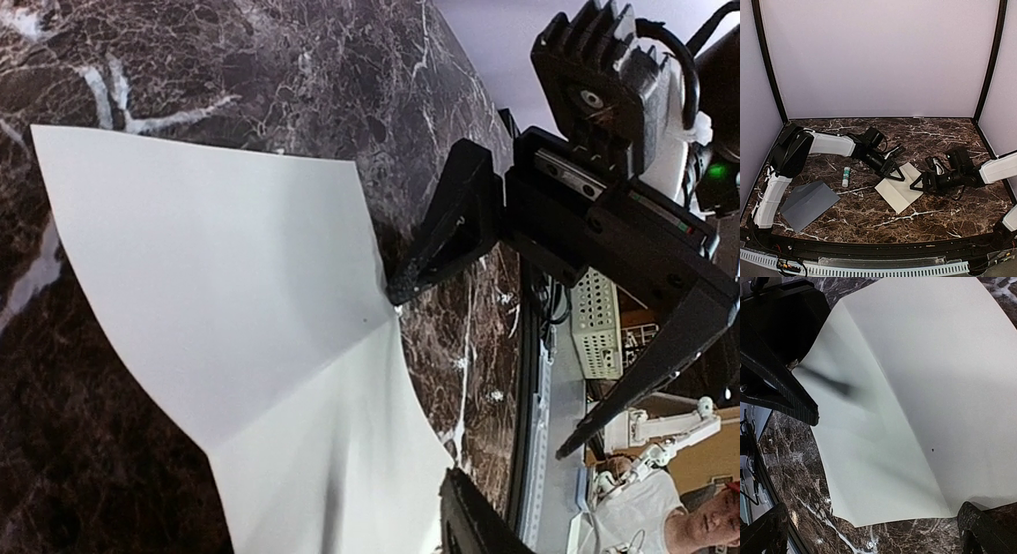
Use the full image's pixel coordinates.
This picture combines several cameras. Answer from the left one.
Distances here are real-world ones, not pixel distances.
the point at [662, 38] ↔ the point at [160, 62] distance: 14.5 cm
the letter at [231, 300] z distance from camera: 11.3 cm
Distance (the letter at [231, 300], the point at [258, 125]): 6.5 cm
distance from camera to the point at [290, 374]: 12.6 cm
